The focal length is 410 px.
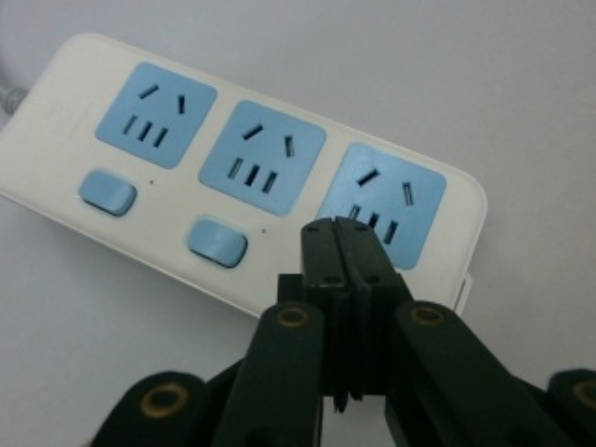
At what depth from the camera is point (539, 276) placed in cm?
15.2

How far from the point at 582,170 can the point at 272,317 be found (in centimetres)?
15.6

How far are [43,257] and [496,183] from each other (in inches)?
7.31

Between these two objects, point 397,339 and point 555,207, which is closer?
point 397,339

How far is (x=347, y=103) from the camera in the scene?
0.176 meters

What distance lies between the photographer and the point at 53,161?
14.1 cm

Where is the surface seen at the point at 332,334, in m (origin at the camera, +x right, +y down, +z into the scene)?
(0.007, 0.021, 0.078)

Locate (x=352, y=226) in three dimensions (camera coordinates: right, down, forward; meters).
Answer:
(0.014, 0.001, 0.105)

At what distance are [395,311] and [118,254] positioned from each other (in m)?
0.127

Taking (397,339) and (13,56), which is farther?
(13,56)

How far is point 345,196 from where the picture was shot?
131mm

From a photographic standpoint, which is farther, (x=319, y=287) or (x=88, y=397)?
(x=88, y=397)

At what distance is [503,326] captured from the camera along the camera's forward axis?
0.483 ft

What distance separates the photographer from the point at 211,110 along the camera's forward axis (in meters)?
0.143

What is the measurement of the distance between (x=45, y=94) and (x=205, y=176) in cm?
7.1

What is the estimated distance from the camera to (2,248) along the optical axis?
0.543 ft

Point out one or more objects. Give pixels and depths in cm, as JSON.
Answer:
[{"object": "strip", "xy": [75, 148], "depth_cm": 14.2}, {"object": "end socket", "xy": [382, 202], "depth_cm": 13.0}]

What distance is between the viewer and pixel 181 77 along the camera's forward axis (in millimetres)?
148
